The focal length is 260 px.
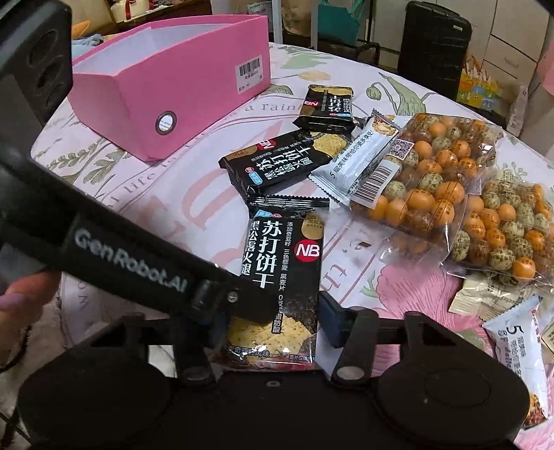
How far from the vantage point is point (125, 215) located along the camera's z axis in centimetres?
20.8

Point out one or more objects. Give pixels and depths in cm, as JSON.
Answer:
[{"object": "black cracker packet", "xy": [283, 273], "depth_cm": 13.9}, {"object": "pink box", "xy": [178, 87], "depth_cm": 21.1}, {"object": "bench", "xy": [101, 192], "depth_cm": 23.0}]

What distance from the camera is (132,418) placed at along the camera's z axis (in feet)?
0.12

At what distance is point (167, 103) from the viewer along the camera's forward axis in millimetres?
212

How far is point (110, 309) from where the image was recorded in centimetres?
16.0

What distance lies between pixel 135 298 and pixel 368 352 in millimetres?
64

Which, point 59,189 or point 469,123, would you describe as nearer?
point 59,189

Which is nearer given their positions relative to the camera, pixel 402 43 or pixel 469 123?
pixel 469 123

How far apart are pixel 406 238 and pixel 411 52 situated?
55.83 inches

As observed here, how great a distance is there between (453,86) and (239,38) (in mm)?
1400

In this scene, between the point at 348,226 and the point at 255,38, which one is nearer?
the point at 348,226

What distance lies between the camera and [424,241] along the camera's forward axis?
6.10 inches

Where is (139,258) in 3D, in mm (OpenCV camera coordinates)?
(-35, 8, 60)

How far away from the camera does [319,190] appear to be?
210 mm

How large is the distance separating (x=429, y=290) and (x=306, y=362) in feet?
0.33

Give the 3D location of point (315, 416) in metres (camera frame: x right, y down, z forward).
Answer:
(0.008, 0.039, 0.042)

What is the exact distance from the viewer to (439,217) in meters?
0.14

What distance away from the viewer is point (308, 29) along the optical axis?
44.38 inches
